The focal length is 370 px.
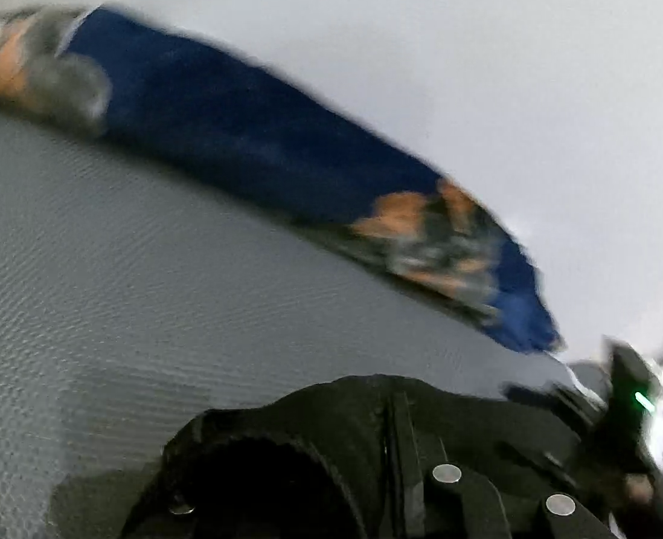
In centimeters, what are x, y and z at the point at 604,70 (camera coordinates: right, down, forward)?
(33.1, -26.4, 32.4)

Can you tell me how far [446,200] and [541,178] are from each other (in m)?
0.198

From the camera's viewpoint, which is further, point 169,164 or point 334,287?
point 334,287

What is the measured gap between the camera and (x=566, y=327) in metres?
0.752

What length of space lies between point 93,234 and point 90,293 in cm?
4.5

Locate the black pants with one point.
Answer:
(307, 426)

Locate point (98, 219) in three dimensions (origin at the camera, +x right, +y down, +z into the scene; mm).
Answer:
(-158, -36, 214)

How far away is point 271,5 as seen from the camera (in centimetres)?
27.6

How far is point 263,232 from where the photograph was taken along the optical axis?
0.322 m

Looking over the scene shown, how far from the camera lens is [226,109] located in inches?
9.84

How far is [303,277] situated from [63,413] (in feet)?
0.733

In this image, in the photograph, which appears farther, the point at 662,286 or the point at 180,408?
the point at 662,286

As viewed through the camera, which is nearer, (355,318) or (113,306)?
(113,306)

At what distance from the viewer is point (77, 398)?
145mm

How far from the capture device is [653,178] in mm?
446

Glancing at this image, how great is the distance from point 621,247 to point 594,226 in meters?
0.125

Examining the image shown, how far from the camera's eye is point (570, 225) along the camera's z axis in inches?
20.35

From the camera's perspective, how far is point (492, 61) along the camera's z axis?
334 mm
